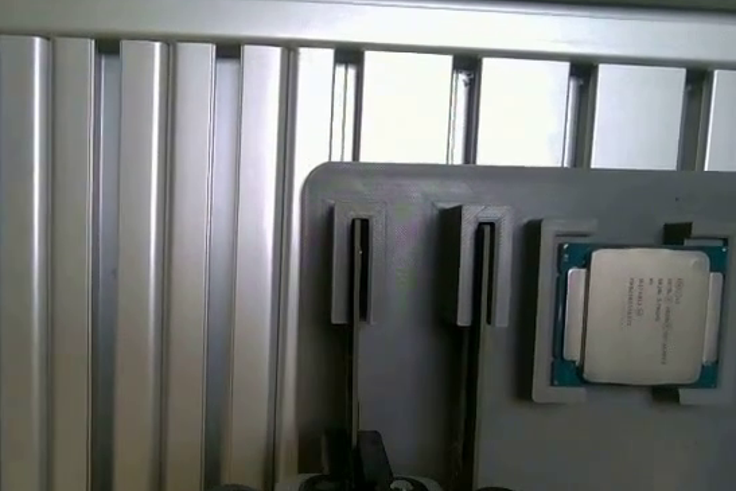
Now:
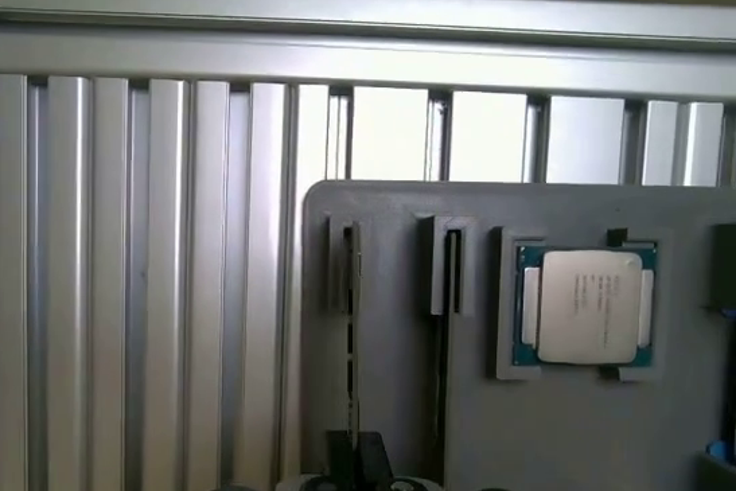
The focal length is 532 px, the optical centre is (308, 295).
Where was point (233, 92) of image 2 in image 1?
[220, 56]
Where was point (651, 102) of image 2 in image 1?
[718, 72]
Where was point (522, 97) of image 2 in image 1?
[564, 65]
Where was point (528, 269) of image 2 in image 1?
[572, 271]
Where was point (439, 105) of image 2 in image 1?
[463, 75]
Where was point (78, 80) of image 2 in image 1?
[35, 40]
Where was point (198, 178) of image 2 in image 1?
[178, 158]
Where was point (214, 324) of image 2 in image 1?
[196, 332]
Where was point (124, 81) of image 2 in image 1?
[90, 42]
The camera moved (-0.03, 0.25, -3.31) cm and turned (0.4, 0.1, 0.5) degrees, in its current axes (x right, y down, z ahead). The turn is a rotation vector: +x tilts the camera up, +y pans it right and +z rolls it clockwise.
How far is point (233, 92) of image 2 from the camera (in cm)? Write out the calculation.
In image 1: (220, 56)
Lens distortion: small
Without the rotation = (220, 56) rotated by (-0.4, -0.1, -0.5) degrees = (217, 61)
Shift in y = 61 − 92 = -31 px
Pixels from centre = 61 − 295 = -234 px
Depth = (focal length × move down − pixels from centre × move ahead) ÷ shift = (532 × 0.25 − (-234) × (-3.31)) ÷ (-31) = (133 − 774.54) ÷ (-31) = -641.54 ÷ (-31) = 20.7 cm
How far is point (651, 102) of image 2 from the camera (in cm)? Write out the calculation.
In image 1: (718, 72)
Lens distortion: small
Without the rotation = (718, 72) rotated by (-0.4, -0.1, -0.5) degrees = (713, 73)
Shift in x = 713 − 651 = 62 px
Pixels from centre = 713 − 308 = 405 px
Depth = (focal length × move right − pixels from centre × move ahead) ÷ shift = (532 × (-0.03) − 405 × (-3.31)) ÷ 62 = (-15.96 − (-1340.55)) ÷ 62 = 1324.59 ÷ 62 = 21.4 cm
